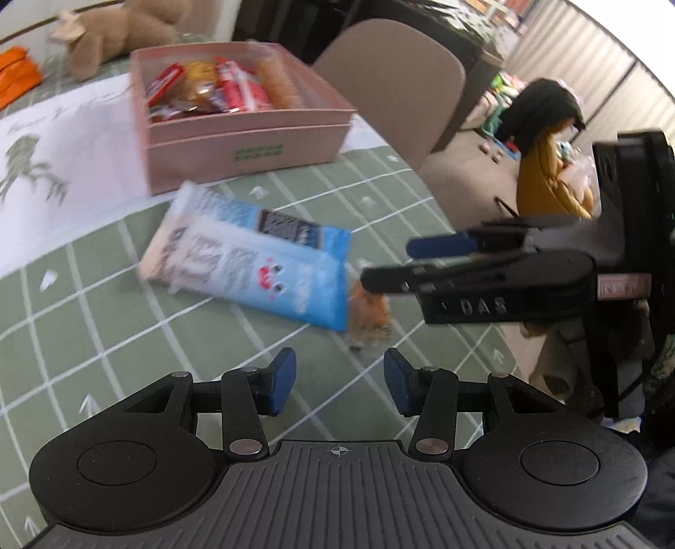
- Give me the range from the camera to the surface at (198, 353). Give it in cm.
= 17.8
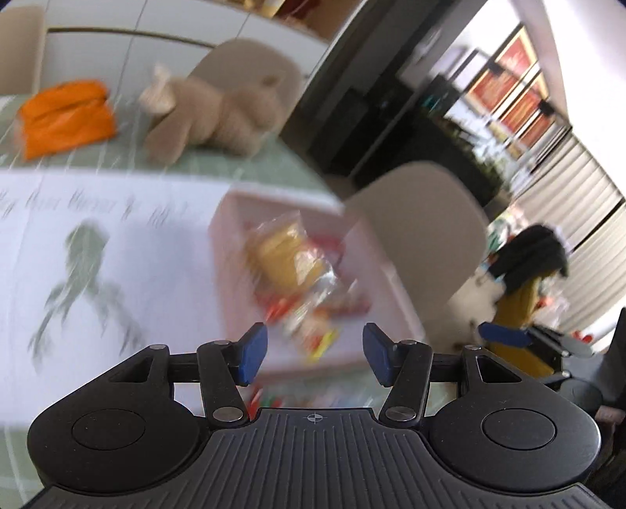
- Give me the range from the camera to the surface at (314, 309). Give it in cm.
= 30.8
